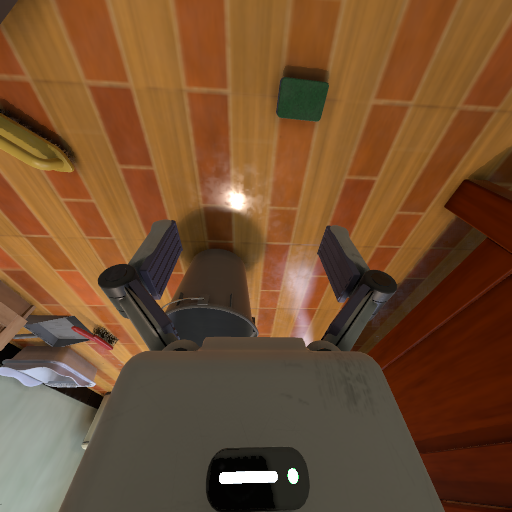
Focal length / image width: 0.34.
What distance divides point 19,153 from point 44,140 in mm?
57

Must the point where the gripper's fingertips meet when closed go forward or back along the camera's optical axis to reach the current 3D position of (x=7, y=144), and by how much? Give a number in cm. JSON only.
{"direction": "forward", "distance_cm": 26.7}

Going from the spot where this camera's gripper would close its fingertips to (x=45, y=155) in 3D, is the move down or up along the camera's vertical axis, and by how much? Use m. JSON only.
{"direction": "up", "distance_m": 0.220}

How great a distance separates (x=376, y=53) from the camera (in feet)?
1.253

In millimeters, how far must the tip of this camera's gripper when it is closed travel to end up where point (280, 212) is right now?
496

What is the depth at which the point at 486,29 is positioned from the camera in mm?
364

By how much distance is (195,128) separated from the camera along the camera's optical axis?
45.9 centimetres

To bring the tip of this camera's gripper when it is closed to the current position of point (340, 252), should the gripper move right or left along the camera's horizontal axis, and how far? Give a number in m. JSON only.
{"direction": "right", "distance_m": 0.050}

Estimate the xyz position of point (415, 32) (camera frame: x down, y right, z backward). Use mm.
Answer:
(-411, 293, -365)

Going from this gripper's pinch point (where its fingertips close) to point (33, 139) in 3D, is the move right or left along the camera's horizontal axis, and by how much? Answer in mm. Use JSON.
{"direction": "left", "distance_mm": 488}

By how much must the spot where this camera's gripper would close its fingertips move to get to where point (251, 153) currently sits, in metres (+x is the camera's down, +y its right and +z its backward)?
(-0.244, -0.008, -0.361)

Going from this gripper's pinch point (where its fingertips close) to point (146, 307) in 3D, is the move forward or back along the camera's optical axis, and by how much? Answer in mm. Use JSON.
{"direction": "back", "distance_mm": 58}

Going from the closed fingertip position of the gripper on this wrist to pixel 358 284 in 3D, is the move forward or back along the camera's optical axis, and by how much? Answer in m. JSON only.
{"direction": "back", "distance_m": 0.034}

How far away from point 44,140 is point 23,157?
0.194 feet

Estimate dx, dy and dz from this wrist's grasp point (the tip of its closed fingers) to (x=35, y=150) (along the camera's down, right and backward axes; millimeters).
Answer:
(-228, -500, -317)

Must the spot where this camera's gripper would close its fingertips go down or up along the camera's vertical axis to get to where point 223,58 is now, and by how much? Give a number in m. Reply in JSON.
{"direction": "up", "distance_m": 0.369}

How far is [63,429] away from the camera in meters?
1.526

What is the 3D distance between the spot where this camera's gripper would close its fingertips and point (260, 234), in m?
0.532

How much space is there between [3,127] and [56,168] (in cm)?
10.7

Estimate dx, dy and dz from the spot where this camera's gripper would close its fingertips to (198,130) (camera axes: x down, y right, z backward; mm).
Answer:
(-280, -131, -326)
